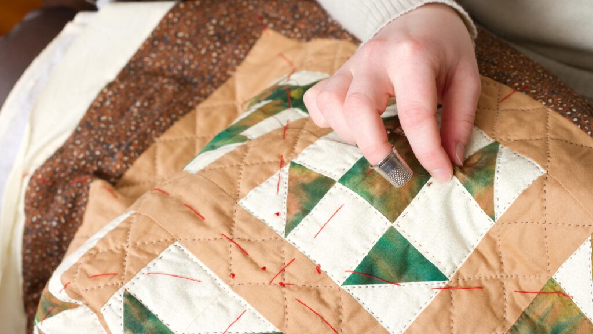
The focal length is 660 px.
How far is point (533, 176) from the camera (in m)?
0.415
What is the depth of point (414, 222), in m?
0.414
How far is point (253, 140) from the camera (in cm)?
47.9
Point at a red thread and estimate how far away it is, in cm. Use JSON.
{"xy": [544, 293], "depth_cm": 41.2}
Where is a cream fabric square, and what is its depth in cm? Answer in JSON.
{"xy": [339, 231], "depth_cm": 41.4}
